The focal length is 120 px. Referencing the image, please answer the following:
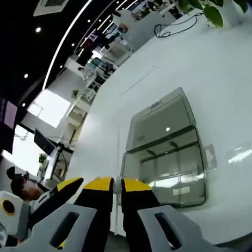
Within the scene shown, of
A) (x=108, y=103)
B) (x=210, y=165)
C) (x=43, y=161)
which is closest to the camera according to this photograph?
(x=210, y=165)

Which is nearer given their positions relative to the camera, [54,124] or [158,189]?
[158,189]

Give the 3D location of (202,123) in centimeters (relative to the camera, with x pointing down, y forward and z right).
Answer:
(-0.5, 18.5, 14.7)

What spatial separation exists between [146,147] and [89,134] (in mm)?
518

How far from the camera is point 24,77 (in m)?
2.71

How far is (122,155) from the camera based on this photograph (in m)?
0.33

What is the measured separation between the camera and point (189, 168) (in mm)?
166

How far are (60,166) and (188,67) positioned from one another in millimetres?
4070

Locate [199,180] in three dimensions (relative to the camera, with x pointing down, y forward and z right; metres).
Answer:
(0.085, 0.139, 0.118)

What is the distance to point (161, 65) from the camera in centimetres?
41.1

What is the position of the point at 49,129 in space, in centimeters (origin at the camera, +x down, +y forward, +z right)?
(16.1, 414.7, -324.4)

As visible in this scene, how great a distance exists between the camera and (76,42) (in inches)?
159.06

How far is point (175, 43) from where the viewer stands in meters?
0.41

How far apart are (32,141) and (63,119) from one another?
1776 millimetres

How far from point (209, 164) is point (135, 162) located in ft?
0.56

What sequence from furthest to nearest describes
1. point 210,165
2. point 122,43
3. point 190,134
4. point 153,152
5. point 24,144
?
point 24,144 > point 122,43 > point 153,152 > point 190,134 > point 210,165

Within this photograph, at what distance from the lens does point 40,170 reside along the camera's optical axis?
2394 mm

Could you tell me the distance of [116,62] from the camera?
194.6 cm

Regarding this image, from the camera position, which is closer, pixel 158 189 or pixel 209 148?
pixel 209 148

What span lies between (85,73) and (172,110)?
4.40m

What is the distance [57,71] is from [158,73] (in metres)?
6.18

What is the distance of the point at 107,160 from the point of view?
0.38m

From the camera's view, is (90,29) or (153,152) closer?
(153,152)
